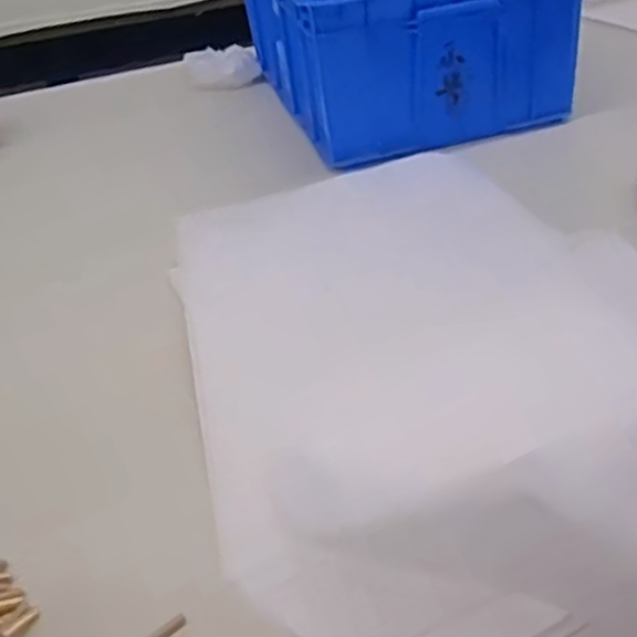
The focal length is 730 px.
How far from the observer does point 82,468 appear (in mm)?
618

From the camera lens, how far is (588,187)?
836mm

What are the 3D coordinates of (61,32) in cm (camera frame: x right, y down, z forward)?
(-88.0, -99.1, 258.8)

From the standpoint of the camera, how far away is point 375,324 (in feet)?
2.058

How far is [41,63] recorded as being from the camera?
2592 mm

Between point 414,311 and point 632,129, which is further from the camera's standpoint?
point 632,129

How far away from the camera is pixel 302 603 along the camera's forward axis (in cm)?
42.6

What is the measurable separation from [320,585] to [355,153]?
1.971 feet

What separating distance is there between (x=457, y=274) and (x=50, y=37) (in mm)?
2388

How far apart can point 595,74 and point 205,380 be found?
1.079 m

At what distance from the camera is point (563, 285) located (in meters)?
0.615

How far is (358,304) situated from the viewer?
661mm

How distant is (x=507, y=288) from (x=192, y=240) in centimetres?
33.9

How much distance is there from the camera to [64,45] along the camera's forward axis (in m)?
2.635

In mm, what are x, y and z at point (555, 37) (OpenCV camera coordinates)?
(301, -358, 885)

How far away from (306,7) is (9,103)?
598 millimetres

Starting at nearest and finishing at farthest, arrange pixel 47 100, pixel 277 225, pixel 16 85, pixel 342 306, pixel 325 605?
pixel 325 605
pixel 342 306
pixel 277 225
pixel 47 100
pixel 16 85

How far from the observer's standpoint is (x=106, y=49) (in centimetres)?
270.8

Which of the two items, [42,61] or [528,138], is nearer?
[528,138]

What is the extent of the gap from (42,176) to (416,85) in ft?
1.486

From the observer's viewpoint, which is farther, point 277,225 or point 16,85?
point 16,85

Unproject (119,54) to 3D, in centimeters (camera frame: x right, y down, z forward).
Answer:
(-71.7, -96.6, 271.5)

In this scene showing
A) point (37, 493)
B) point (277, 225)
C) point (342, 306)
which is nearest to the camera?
point (37, 493)
